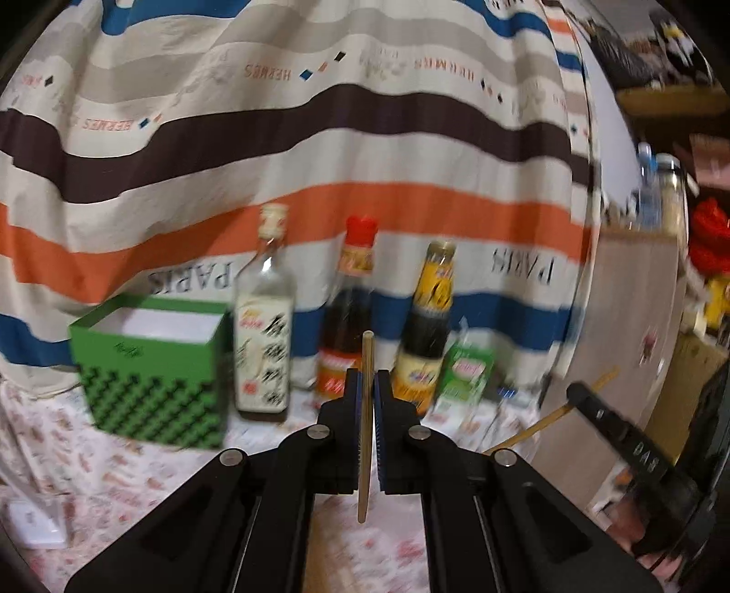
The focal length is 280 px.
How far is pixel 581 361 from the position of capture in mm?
363

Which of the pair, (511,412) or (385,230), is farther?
(511,412)

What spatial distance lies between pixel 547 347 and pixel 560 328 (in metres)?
0.085

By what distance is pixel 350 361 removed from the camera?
32.3 cm

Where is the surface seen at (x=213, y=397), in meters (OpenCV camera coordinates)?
(-0.143, 0.089, 0.230)

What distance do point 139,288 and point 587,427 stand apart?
0.719 m

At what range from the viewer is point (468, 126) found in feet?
0.972

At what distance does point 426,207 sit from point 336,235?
11.4 centimetres

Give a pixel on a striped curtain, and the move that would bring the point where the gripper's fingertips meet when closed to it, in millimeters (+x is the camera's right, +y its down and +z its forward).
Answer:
(320,137), offset (-49, -224, 144)

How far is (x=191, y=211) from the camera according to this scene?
0.865 feet

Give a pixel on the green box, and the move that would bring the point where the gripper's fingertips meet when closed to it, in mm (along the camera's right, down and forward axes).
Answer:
[151,365], offset (-197, 22, 71)

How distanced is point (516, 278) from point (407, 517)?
36.1 cm

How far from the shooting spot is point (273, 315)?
0.283 metres

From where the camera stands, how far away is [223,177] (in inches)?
10.70

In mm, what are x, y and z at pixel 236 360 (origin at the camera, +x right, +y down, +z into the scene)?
(-142, 63, 287)

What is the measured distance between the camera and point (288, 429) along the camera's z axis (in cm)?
31.2

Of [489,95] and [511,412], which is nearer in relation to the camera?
[489,95]

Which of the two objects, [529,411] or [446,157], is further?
[529,411]

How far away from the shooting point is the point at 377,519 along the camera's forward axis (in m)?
0.308

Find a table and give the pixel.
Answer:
[137,475]
